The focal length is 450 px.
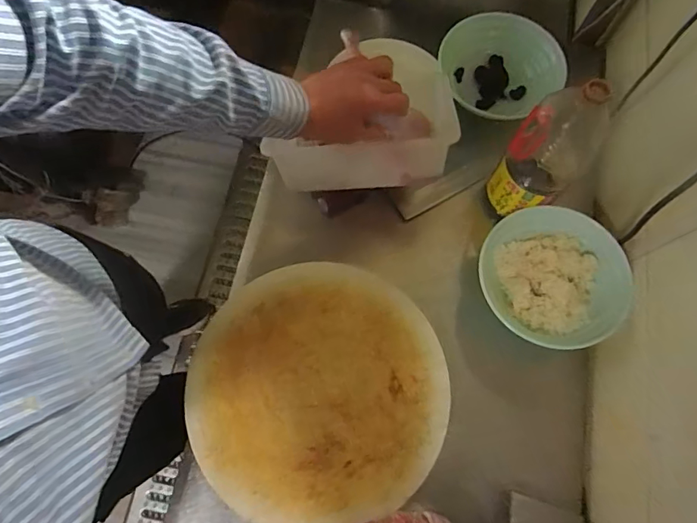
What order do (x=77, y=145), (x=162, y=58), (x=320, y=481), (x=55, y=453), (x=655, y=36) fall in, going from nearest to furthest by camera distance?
(x=55, y=453) < (x=162, y=58) < (x=320, y=481) < (x=655, y=36) < (x=77, y=145)

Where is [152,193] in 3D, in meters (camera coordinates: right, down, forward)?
(-0.699, -0.241, 1.621)

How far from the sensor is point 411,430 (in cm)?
65.7

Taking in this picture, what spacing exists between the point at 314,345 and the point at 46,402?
400 mm

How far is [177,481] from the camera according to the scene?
67.6 cm

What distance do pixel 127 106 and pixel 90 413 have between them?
0.262 m

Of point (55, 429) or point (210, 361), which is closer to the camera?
point (55, 429)

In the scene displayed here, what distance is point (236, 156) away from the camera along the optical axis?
1.673 meters

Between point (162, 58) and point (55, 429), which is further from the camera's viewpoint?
point (162, 58)

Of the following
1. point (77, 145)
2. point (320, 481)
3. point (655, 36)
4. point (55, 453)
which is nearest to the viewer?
point (55, 453)

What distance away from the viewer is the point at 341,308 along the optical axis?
0.705m

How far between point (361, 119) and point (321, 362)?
1.172 ft

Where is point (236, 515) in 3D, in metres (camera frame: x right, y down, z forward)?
(-0.154, 0.349, 0.623)

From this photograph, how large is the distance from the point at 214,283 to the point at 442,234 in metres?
0.960

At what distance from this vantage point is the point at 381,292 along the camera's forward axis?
2.345 ft

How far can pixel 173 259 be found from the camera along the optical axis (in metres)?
1.566

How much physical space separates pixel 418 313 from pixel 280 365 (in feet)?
0.740

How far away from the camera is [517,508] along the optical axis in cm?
63.9

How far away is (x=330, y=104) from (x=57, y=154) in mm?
1388

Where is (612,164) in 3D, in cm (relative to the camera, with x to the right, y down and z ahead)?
(44.6, -16.4, 76.8)

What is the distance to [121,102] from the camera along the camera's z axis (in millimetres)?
385

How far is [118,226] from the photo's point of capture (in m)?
1.554

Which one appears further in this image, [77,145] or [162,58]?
[77,145]
